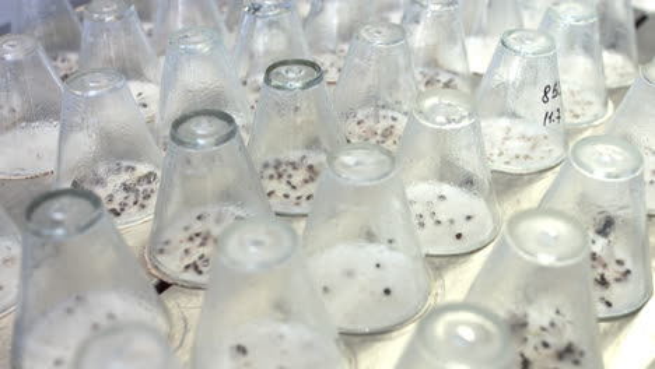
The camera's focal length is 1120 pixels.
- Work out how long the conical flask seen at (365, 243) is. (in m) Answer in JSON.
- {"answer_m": 0.13}
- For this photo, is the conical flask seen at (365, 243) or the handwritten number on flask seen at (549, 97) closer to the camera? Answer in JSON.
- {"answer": "conical flask"}
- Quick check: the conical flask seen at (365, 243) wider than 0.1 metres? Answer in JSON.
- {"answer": false}
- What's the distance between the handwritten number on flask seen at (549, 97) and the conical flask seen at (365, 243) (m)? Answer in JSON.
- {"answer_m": 0.22}
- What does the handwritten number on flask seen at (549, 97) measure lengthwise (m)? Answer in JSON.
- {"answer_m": 0.03}
